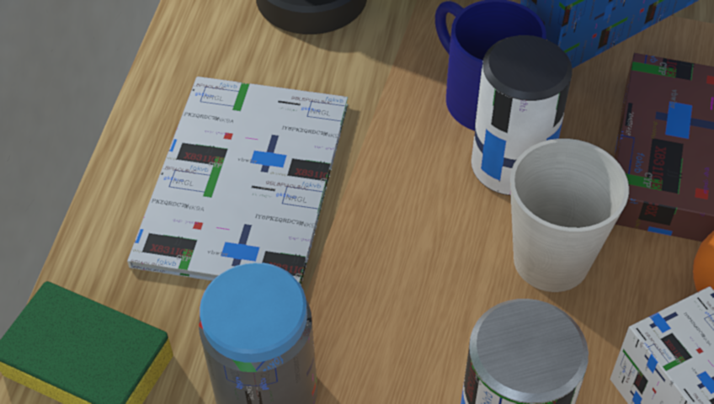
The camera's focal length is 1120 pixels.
- What's the depth of the surface at [446, 279] in this frame?
[A] 33.8 inches
[B] 192.3 inches
[C] 60.3 inches
[D] 107.7 inches
- [A] 33.8 inches
- Need depth of the book @ [241, 181] from the camera.
[A] 35.6 inches
[B] 129.7 inches
[C] 54.8 inches
[D] 84.3 inches
- [A] 35.6 inches
- Is the cup @ [564, 199] out past 20 inches from the camera?
[A] Yes
[B] No
- [A] Yes
- Distance of the can @ [518, 104] from camera < 16 inches?
[A] No
[B] Yes
- [A] No
- depth of the jar @ [258, 337]
[A] 27.1 inches
[B] 51.8 inches
[C] 14.2 inches
- [A] 27.1 inches
- Which is at less depth: the surface at [340, 254] or the surface at [93, 140]?
[A] the surface at [93, 140]
[B] the surface at [340, 254]
- [B] the surface at [340, 254]
- Please report the distance between the lens and the surface at [620, 174].
[A] 56.4 inches
[B] 31.3 inches
- [B] 31.3 inches
- Compute the depth of the surface at [645, 224] in camera coordinates.
[A] 51.1 inches
[B] 34.5 inches
[C] 23.3 inches
- [B] 34.5 inches
